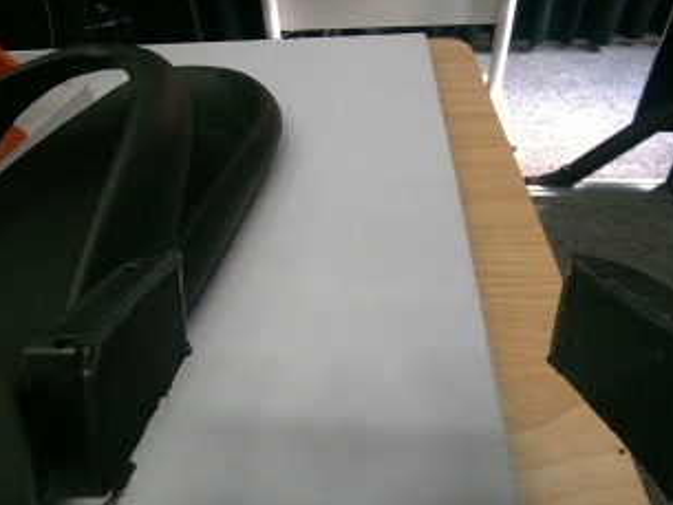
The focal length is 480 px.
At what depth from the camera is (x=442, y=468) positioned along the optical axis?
5.01 inches

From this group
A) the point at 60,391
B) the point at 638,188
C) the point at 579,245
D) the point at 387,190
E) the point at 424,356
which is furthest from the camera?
the point at 638,188

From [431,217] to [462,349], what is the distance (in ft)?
0.231

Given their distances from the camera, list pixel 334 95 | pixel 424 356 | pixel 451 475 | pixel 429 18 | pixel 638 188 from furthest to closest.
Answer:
pixel 429 18, pixel 638 188, pixel 334 95, pixel 424 356, pixel 451 475

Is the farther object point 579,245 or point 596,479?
point 579,245

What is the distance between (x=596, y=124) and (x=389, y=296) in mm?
1624

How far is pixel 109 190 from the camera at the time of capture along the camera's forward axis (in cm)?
14.2

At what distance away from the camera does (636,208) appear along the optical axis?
1210mm

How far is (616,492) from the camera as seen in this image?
5.35 inches

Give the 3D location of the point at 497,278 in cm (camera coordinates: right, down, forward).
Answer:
(6.7, 1.1, 20.1)

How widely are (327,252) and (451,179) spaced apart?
7.6 cm

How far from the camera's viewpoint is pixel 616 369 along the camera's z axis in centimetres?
8.0

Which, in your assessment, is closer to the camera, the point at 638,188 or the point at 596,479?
the point at 596,479

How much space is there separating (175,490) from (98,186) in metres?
0.127

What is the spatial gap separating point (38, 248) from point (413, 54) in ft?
0.961

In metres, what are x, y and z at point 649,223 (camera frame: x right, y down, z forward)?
(0.749, -0.069, 1.166)

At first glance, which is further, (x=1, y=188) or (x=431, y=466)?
(x=1, y=188)

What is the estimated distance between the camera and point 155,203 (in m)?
0.152

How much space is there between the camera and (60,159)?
8.29 inches

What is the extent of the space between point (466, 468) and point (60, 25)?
1719mm

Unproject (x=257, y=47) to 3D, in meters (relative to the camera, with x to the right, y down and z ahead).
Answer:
(-0.065, -0.166, 0.387)

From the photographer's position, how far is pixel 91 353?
61mm

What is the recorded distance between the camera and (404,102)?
0.296 meters
